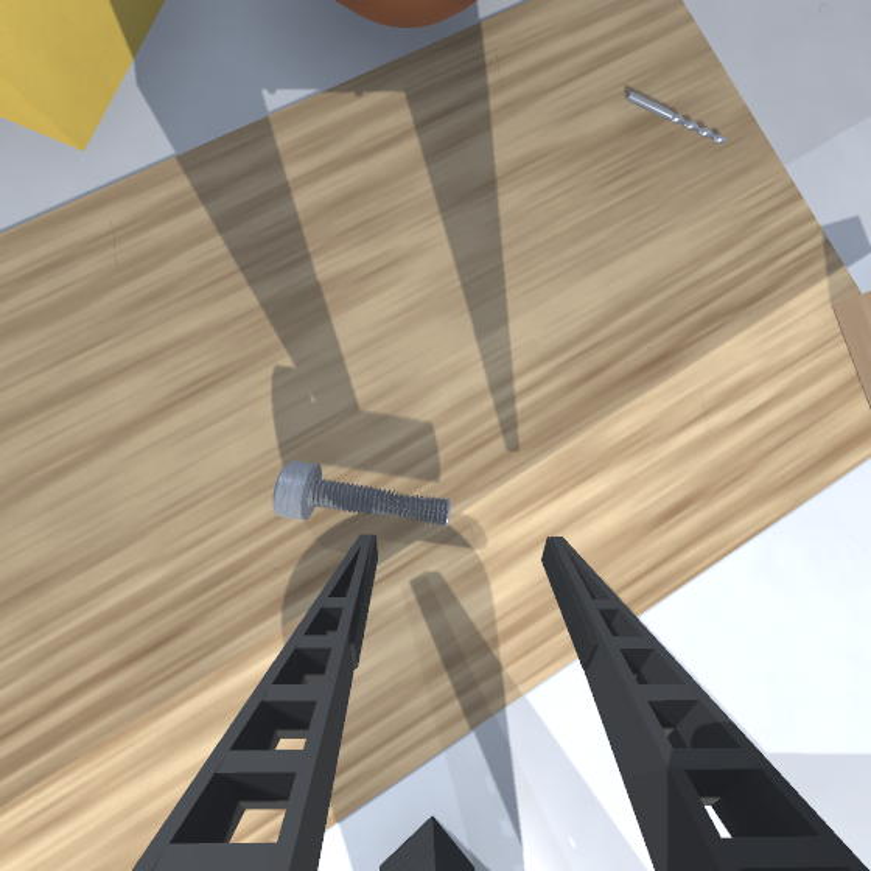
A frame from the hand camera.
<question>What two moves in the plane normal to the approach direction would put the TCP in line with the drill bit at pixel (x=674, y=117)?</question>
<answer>right 11.5cm, then up 16.6cm</answer>
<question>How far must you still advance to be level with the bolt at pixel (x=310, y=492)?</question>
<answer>~1.2cm</answer>
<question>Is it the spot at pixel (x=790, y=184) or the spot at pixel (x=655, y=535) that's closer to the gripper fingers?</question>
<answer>the spot at pixel (x=655, y=535)</answer>
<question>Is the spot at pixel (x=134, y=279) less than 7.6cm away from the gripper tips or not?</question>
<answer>no</answer>
